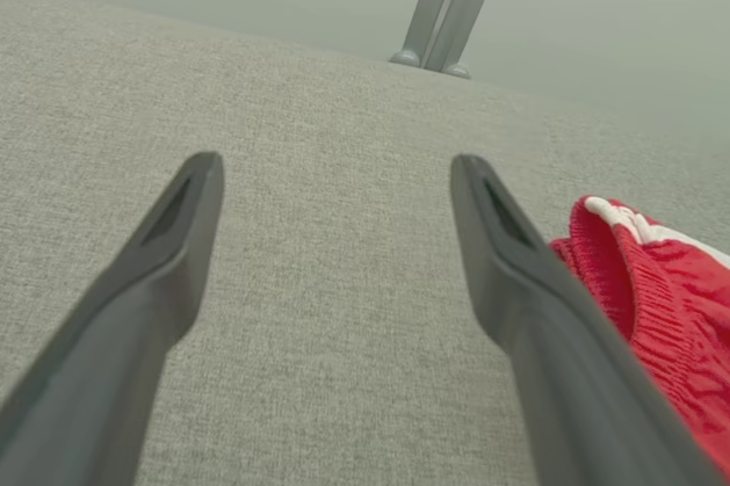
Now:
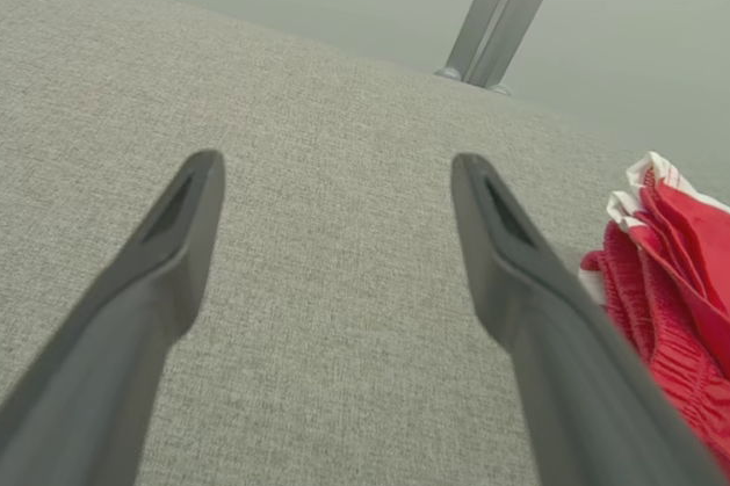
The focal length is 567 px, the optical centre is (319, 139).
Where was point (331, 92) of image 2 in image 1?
[271, 90]
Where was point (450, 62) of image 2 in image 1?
[407, 43]
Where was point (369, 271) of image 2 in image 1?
[313, 288]
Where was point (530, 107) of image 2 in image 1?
[484, 89]
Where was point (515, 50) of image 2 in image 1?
[471, 27]
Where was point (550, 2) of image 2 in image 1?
out of view
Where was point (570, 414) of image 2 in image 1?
on the gripper
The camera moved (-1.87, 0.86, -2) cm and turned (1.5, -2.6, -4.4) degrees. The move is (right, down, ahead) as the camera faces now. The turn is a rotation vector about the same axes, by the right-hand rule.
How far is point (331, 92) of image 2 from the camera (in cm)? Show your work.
Same point in image 1: (271, 90)
Lens distortion: small
Corrected for the turn = (271, 90) rotated by (-1.5, 2.6, 4.4) degrees = (300, 102)
Shift in x = 300 − 331 = -31 px
Pixels from centre = 300 − 319 = -19 px
Depth = (focal length × move right − pixels from centre × move ahead) ÷ shift = (567 × (-1.87) − (-19) × (-2)) ÷ (-31) = (-1060.29 − 38) ÷ (-31) = -1098.29 ÷ (-31) = 35.4 cm
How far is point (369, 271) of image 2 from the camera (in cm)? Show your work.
Same point in image 1: (313, 288)
Lens distortion: small
Corrected for the turn = (313, 288) rotated by (-1.5, 2.6, 4.4) degrees = (327, 304)
Shift in x = 327 − 369 = -42 px
Pixels from centre = 327 − 319 = 8 px
Depth = (focal length × move right − pixels from centre × move ahead) ÷ shift = (567 × (-1.87) − 8 × (-2)) ÷ (-42) = (-1060.29 − (-16)) ÷ (-42) = -1044.29 ÷ (-42) = 24.9 cm
